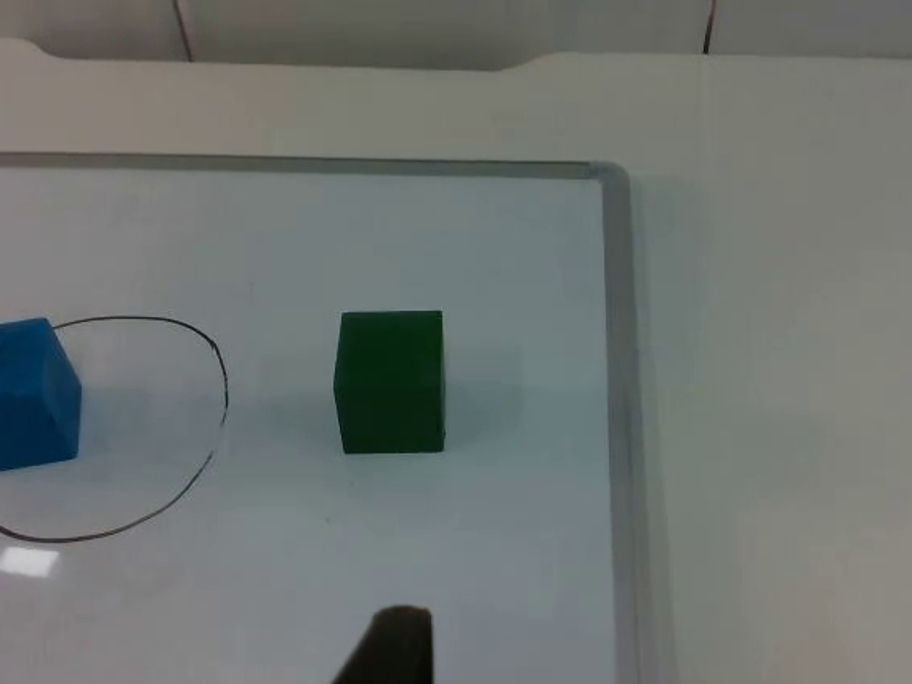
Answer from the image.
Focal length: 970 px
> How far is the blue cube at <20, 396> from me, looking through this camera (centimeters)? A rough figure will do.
The depth is 44 cm.
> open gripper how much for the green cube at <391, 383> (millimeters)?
roughly 49 mm
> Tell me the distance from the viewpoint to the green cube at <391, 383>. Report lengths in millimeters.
Somewhere near 434 mm.
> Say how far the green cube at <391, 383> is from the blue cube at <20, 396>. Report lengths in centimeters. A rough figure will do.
About 16 cm, straight-line.
